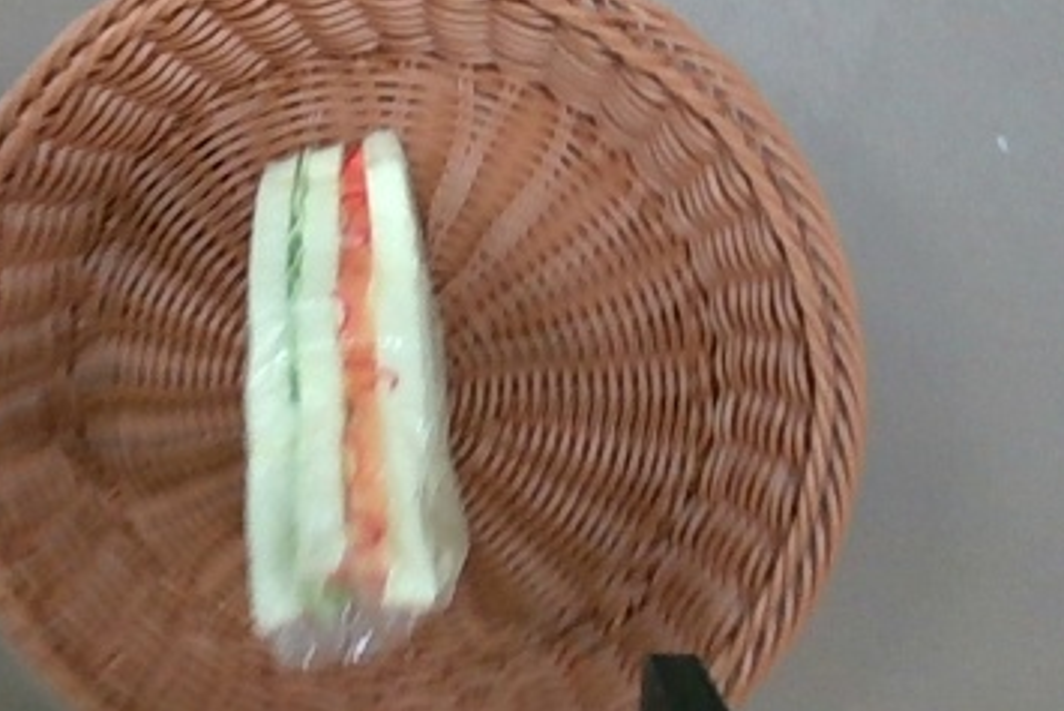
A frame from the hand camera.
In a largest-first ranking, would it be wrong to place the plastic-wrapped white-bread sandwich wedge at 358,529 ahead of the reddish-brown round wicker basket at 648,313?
yes
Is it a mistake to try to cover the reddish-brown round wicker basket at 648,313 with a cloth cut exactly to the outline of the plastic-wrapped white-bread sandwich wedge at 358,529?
yes
